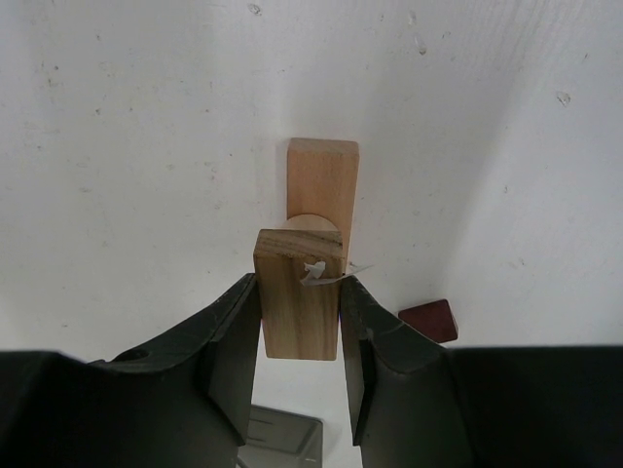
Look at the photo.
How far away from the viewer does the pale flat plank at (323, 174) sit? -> 6 in.
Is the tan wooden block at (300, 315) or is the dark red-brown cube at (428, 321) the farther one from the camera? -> The dark red-brown cube.
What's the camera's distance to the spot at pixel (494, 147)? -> 6 in.
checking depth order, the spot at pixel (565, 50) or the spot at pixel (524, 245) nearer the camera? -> The spot at pixel (565, 50).
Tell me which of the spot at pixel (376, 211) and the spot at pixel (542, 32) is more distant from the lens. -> The spot at pixel (376, 211).
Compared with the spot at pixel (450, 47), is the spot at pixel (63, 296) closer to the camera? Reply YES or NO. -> NO.
